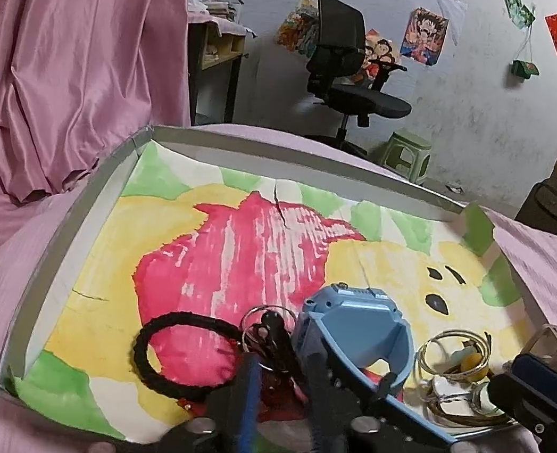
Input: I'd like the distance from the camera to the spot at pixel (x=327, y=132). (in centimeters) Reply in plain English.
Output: The camera depth at the spot at pixel (x=327, y=132) is 203.6 centimetres.
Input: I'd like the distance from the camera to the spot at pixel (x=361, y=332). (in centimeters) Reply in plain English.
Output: The camera depth at the spot at pixel (x=361, y=332) is 14.2 centimetres.
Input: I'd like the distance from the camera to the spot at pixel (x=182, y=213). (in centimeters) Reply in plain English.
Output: The camera depth at the spot at pixel (x=182, y=213) is 22.7 centimetres.
